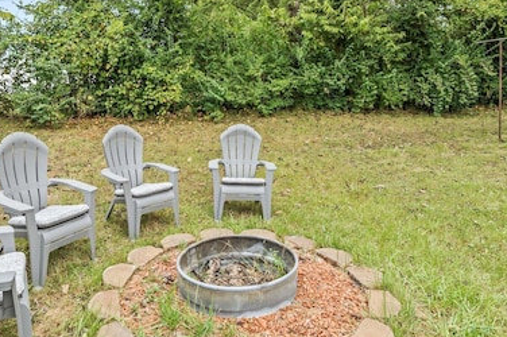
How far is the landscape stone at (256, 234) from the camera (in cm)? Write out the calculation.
Edge pixels: (240, 232), (278, 239)
Real size ≈ 31.4 cm
Size in pixels = √((278 − 240)² + (239 − 232)²) = 39 px
Focal length ≈ 430 px
Depth = focal length × real size ÷ size in pixels = 430 × 31.4 ÷ 39 = 346.2 cm
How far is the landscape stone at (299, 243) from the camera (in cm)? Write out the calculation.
Edge pixels: (283, 239), (315, 246)
Real size ≈ 24.5 cm
Size in pixels = √((315 − 283)² + (246 − 239)²) = 33 px
Depth = focal length × real size ÷ size in pixels = 430 × 24.5 ÷ 33 = 319.2 cm
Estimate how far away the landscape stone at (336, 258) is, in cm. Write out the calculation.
Edge pixels: (318, 248), (351, 265)
Real size ≈ 25.4 cm
Size in pixels = √((351 − 318)² + (265 − 248)²) = 37 px
Depth = focal length × real size ÷ size in pixels = 430 × 25.4 ÷ 37 = 295.2 cm
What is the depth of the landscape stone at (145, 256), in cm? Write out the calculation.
Edge pixels: (126, 261), (163, 250)
Real size ≈ 27.2 cm
Size in pixels = √((163 − 126)² + (261 − 250)²) = 39 px
Depth = focal length × real size ÷ size in pixels = 430 × 27.2 ÷ 39 = 299.9 cm
